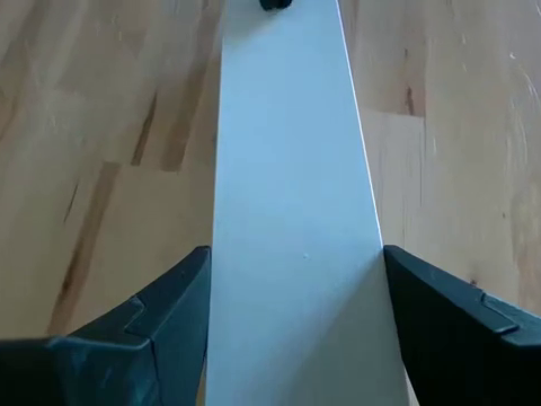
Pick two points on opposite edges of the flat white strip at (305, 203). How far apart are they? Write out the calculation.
Actual span ≈ 4.7 cm
Edge pixels: (214, 203), (374, 203)
Apparent span = 374 − 214 = 160 px
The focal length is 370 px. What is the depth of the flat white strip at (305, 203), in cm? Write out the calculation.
Depth = focal length × actual span ÷ apparent span = 370 × 4.7 ÷ 160 = 10.9 cm
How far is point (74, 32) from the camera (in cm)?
22.9
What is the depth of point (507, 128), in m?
0.204
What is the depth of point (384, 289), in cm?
9.4
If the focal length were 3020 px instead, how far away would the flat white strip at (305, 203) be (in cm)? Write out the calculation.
Depth = focal length × actual span ÷ apparent span = 3020 × 4.7 ÷ 160 = 88.7 cm
